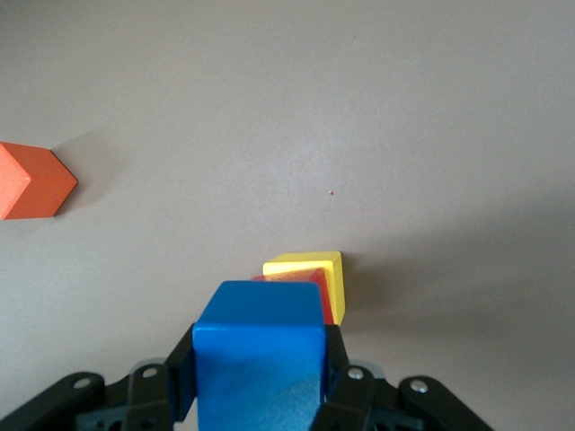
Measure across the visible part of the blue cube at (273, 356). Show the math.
True size ≈ 4.9 cm
Edges: (196, 356), (324, 356)
Size in the image = 324 − 196 = 128 px
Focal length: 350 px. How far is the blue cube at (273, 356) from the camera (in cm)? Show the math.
Distance = focal length × true size ÷ size in the image = 350 × 4.9 ÷ 128 = 13.4 cm
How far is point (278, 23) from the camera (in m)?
0.281
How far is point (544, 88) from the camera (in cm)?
23.5
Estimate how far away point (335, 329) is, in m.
0.147
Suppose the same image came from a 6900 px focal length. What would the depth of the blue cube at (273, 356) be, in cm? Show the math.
Distance = focal length × true size ÷ size in the image = 6900 × 4.9 ÷ 128 = 264.1 cm
